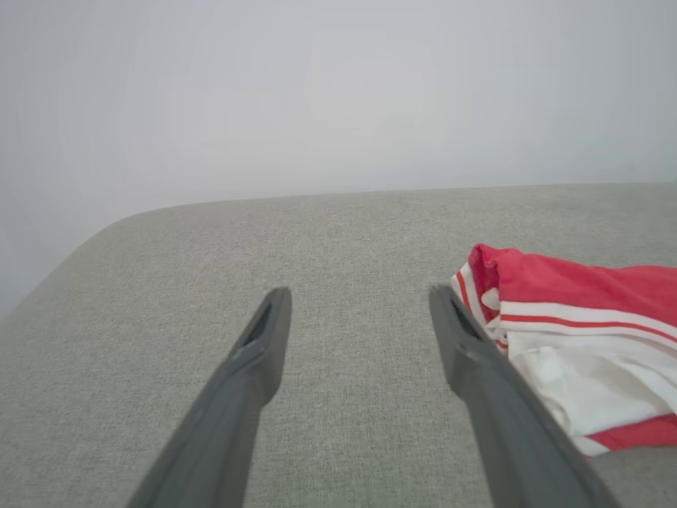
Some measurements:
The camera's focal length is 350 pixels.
> does the camera sit more than 100 millimeters from the spot at (76, 469)
1) Yes
2) No
1)
> Straight-line distance, the spot at (112, 322) to the spot at (491, 423)?
1) 168 millimeters
2) 328 millimeters
2)
> Which is closer: the spot at (264, 120), the spot at (350, 28)?
1) the spot at (350, 28)
2) the spot at (264, 120)
1)
> Find the depth of the spot at (491, 423).
1) 27 millimeters
2) 67 millimeters
3) 42 millimeters
2)
